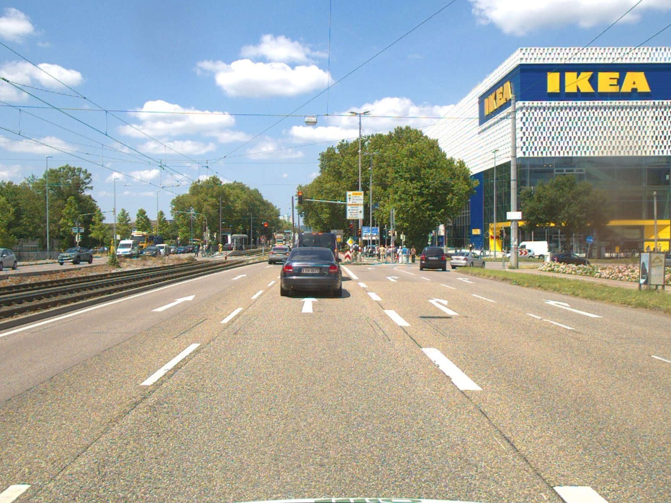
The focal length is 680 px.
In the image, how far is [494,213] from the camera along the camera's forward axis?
79.0 meters

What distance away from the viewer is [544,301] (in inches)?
764

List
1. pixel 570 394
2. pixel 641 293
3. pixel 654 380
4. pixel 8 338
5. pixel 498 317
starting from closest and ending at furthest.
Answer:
pixel 570 394, pixel 654 380, pixel 8 338, pixel 498 317, pixel 641 293

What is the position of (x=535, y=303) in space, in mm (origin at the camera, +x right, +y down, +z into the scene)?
(5532, 1371, 18791)

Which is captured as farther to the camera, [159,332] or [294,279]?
[294,279]

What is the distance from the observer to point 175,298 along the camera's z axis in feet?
62.0

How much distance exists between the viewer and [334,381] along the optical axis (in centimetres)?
756

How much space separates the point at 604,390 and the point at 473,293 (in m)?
15.3

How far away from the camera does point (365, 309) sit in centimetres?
1639

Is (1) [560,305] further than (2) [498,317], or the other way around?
(1) [560,305]

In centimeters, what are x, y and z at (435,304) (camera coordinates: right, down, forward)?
(260, 133, 1767)

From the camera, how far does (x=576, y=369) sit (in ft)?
28.1

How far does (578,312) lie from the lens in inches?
639

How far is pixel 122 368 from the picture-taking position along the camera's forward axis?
8.32 m

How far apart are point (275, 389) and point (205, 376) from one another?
3.25ft

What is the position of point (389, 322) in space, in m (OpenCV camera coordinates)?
(1.08, 1.35, 13.56)

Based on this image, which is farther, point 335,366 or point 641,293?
point 641,293

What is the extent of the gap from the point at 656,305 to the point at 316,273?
899cm

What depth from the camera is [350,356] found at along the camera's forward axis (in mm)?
9355

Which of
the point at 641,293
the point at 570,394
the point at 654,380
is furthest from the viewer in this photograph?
the point at 641,293

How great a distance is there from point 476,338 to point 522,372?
10.5 ft

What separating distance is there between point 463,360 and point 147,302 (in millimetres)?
10924

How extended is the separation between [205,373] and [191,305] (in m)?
9.24
